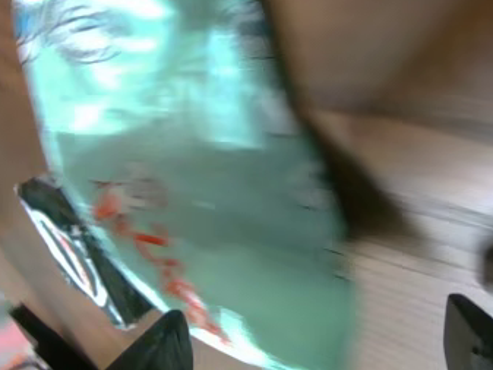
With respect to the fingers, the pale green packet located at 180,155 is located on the left.
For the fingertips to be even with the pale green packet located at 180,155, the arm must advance 0.5 in.
